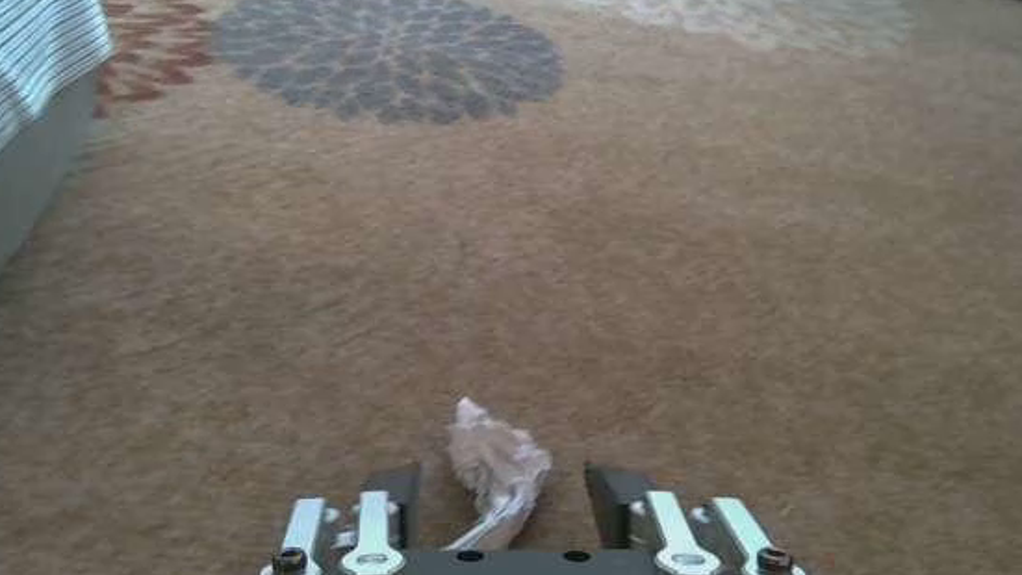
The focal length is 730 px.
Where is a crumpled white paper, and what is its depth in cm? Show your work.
Position in the image: (496, 462)
Edge pixels: (454, 473), (547, 475)
Size in the image = sqrt((547 - 454)**2 + (475 - 473)**2) = 93 px
Physical size ~ 2.9 cm
Distance from the camera = focal length * physical size / size in the image = 730 * 2.9 / 93 = 22.8 cm
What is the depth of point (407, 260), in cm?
32.3
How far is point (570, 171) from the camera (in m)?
0.404
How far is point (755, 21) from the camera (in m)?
0.668
